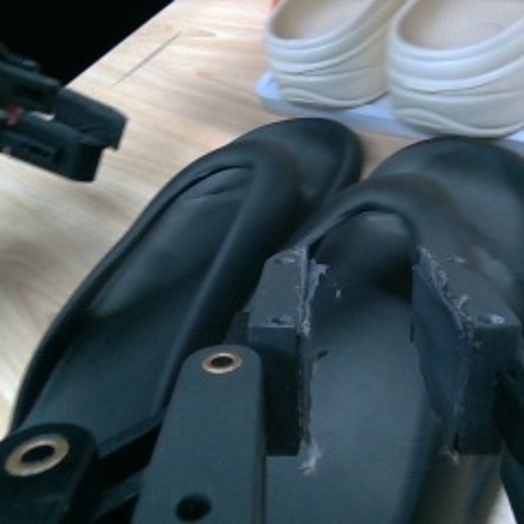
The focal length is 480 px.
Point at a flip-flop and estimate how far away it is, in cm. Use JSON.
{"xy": [426, 267], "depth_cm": 9.5}
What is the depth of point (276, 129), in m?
0.300
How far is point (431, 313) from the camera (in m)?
0.091
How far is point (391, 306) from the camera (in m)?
0.200
